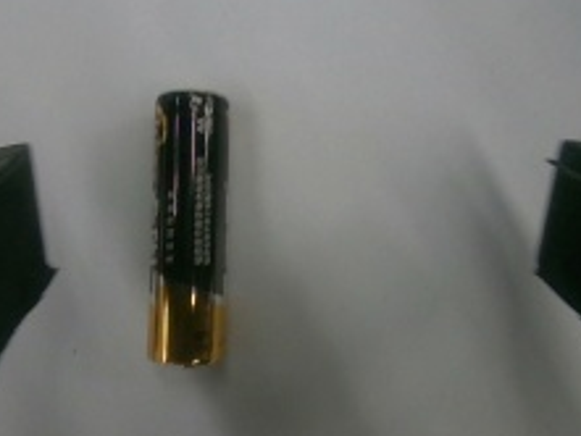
Query: Depth of the black-and-gold cylindrical battery from the viewer? Not visible? Then just say missing.
Result: 10.2 centimetres
Query: Camera distance of the spot at (414, 284)?
Result: 11.4 centimetres
